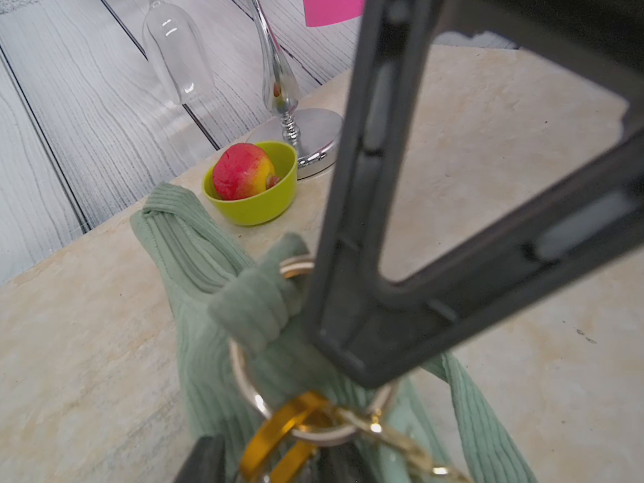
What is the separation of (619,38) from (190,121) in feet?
1.840

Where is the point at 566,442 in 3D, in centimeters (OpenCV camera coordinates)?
(12.8, 10.1, 22.7)

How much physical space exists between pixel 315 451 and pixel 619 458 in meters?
0.217

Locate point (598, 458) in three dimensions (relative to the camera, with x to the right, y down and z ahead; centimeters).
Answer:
(14.0, 10.5, 22.1)

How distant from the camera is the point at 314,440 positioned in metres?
0.076

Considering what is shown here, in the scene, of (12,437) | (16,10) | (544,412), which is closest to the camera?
(544,412)

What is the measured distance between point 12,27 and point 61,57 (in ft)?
0.186

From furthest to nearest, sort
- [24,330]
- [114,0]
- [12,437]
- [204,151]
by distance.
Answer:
1. [204,151]
2. [114,0]
3. [24,330]
4. [12,437]

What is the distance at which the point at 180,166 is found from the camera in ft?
1.788

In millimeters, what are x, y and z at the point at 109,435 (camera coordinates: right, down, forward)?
(-157, 135, 256)

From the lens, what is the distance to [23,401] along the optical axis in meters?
0.285

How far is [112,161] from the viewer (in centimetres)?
48.5

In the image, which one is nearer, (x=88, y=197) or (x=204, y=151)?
(x=88, y=197)

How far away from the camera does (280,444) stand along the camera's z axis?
0.076 m

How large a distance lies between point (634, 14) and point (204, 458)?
0.101m

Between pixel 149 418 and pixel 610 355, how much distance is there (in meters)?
0.306

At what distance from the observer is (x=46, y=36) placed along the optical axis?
40.8cm

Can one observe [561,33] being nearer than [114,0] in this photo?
Yes

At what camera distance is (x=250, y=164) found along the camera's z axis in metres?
0.383

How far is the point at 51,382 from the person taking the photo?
0.960 feet

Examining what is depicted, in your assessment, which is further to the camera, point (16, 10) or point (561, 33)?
point (16, 10)

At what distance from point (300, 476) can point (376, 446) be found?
19 mm

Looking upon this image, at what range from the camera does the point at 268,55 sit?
43.0 cm
